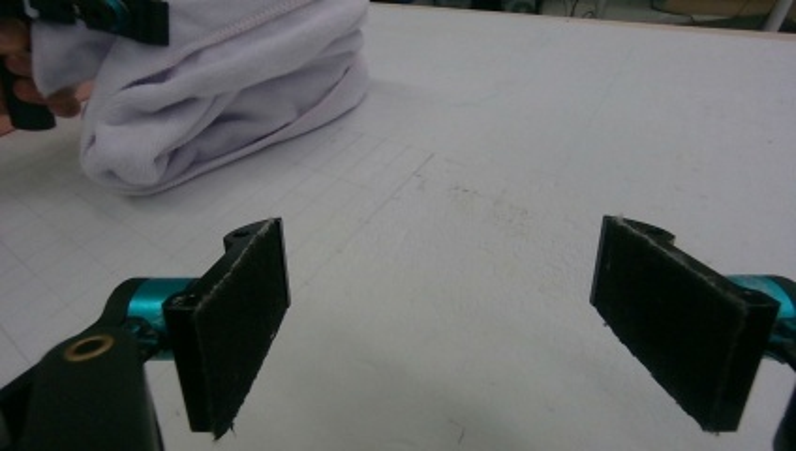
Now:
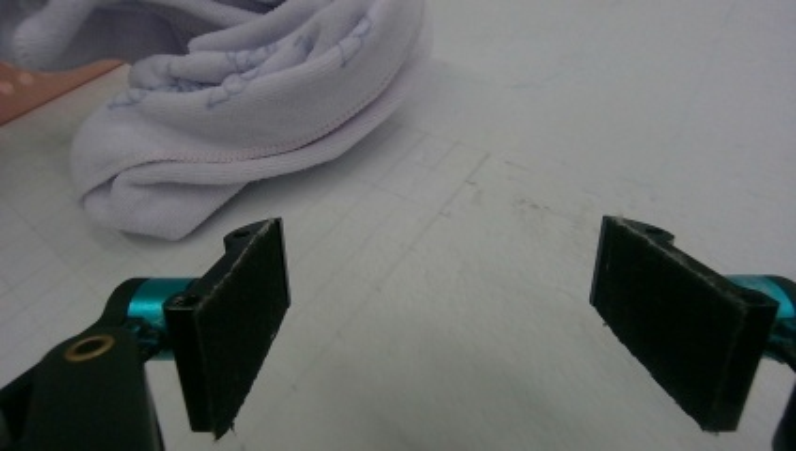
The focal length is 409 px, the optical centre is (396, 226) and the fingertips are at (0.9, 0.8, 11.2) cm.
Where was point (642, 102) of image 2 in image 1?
[557, 116]
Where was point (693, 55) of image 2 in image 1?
[600, 83]
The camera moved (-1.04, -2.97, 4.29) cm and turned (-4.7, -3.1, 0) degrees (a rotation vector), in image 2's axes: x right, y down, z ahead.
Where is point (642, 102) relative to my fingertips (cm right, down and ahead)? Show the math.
Same point in image 1: (557, 116)
Lens distortion: small
Corrected for the turn = (557, 116) rotated by (4.7, 3.1, 0) degrees = (588, 76)
Disparity in x = 588 - 642 = -54 px
Pixels from centre = 588 - 396 = 192 px
Depth = (focal length × move right - pixels from centre × move ahead) / disparity = (409 × (-1.04) - 192 × 4.29) / (-54) = (-425.36 - 823.68) / (-54) = -1249.04 / (-54) = 23.1 cm
Right of the camera ≈ 14.1 cm
Down from the camera ≈ -7.1 cm
Offset = (right, down, depth) - fingertips = (14.1, -7.1, 23.1) - (0.9, 0.8, 11.2) = (13.2, -7.9, 11.9) cm
Between the fingers? no
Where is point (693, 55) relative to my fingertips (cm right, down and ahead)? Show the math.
Same point in image 1: (600, 83)
Lens distortion: small
Corrected for the turn = (600, 83) rotated by (4.7, 3.1, 0) degrees = (636, 39)
Disparity in x = 636 - 693 = -57 px
Pixels from centre = 636 - 396 = 240 px
Depth = (focal length × move right - pixels from centre × move ahead) / disparity = (409 × (-1.04) - 240 × 4.29) / (-57) = (-425.36 - 1029.6) / (-57) = -1454.96 / (-57) = 25.5 cm
Right of the camera ≈ 18.7 cm
Down from the camera ≈ -10.8 cm
Offset = (right, down, depth) - fingertips = (18.7, -10.8, 25.5) - (0.9, 0.8, 11.2) = (17.8, -11.6, 14.3) cm
Between the fingers? no
